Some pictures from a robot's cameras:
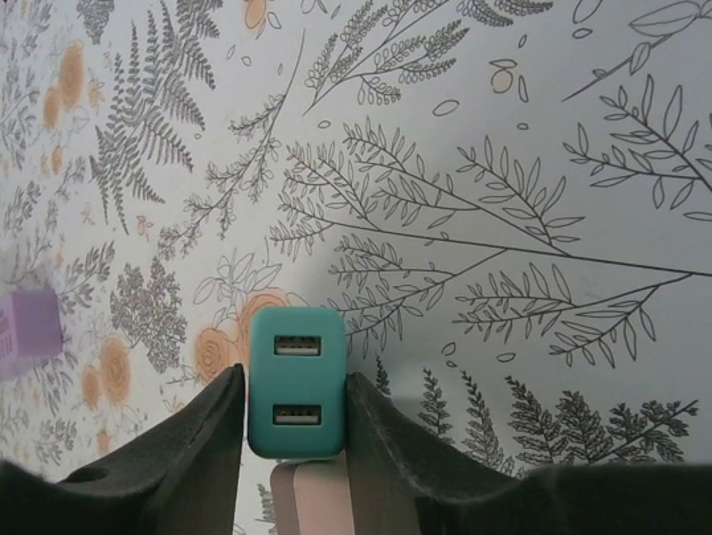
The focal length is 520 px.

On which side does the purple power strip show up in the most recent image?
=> left
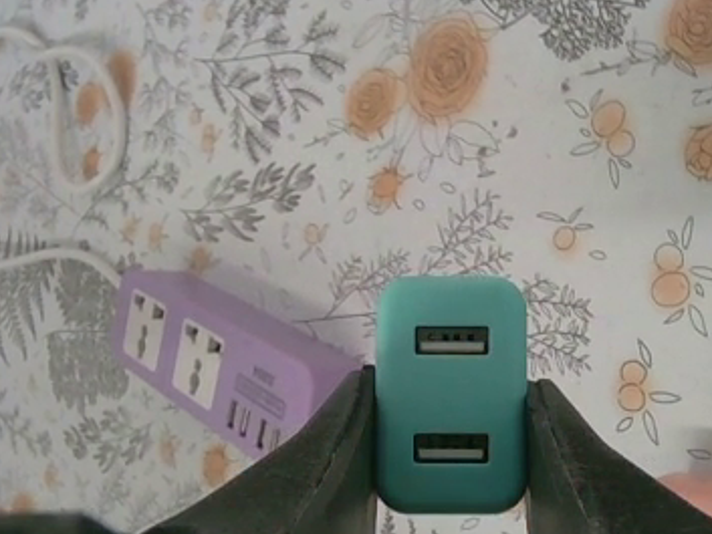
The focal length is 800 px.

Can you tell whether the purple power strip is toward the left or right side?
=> left
